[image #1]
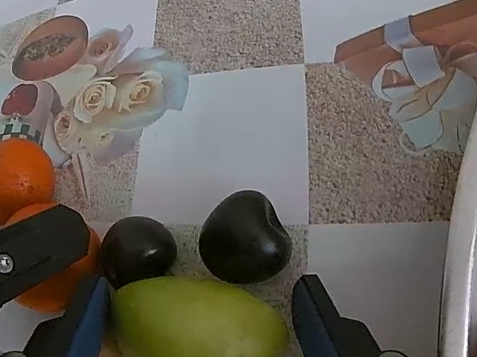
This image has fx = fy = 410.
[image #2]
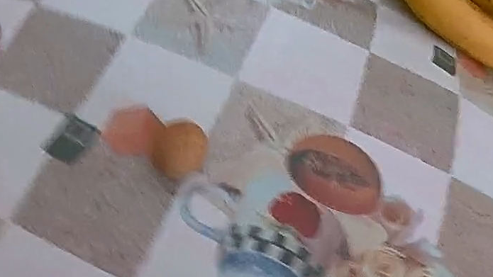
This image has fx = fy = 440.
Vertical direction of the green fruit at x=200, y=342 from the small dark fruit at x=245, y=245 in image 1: down
